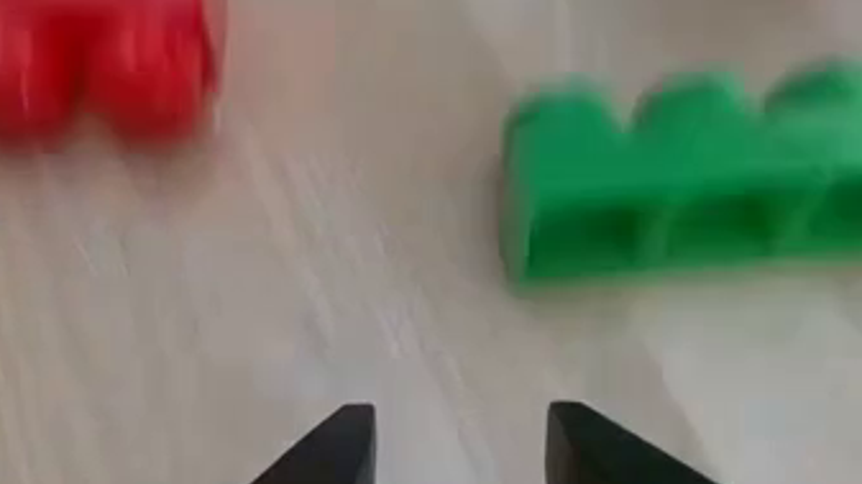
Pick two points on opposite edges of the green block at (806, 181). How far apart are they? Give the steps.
Actual size ≈ 4.1 cm
Opposite edges: (797, 77), (813, 253)
Size in the image = √((813 − 797)² + (253 − 77)²) = 177 px
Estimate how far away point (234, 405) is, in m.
0.18
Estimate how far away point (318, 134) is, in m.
0.21
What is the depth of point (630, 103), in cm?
21.4
